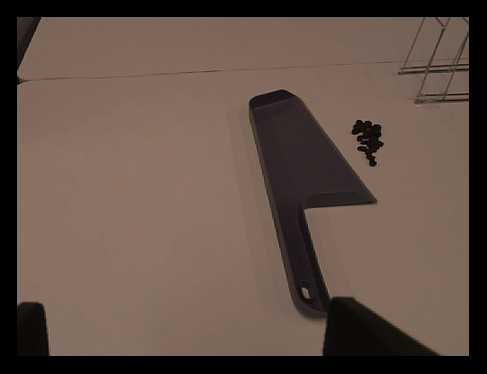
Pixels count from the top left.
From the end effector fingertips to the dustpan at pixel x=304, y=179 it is 412 mm.
